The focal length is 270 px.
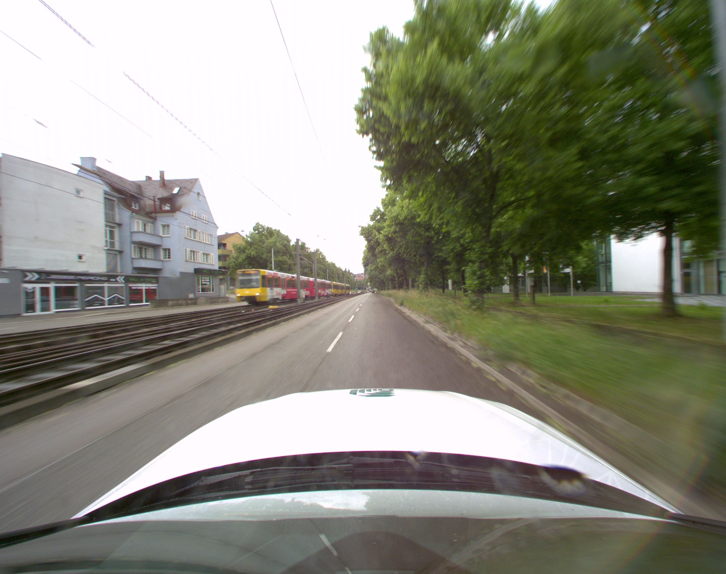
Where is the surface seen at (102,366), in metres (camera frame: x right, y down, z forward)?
(-4.99, 1.49, 5.10)

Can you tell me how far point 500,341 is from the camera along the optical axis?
5387mm

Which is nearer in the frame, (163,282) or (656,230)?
(656,230)

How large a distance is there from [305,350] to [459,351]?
3735mm

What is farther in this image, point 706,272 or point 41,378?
point 706,272

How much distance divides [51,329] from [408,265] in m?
31.7

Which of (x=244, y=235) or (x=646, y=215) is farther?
(x=244, y=235)

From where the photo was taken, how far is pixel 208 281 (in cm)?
4340

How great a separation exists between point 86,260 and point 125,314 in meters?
12.5

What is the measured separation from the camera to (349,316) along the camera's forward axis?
14.7m

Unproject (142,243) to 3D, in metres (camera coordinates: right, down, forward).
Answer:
(-27.29, -5.03, 32.89)

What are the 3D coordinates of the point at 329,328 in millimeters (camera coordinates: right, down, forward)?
(-1517, 1656, 10683)

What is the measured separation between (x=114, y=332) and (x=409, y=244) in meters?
19.2

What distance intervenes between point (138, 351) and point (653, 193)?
47.2 feet

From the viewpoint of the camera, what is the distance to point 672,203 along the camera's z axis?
6.89m

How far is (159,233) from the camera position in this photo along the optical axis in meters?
34.7

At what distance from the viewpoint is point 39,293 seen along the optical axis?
20.2 meters

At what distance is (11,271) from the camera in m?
18.5

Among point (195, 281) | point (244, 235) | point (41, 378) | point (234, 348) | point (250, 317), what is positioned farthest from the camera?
point (244, 235)

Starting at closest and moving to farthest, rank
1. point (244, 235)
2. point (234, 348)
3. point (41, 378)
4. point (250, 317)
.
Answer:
point (41, 378)
point (234, 348)
point (250, 317)
point (244, 235)

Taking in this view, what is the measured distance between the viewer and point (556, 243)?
17.2 m

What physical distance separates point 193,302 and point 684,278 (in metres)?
54.8

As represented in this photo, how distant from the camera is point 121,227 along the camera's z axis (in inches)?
1238
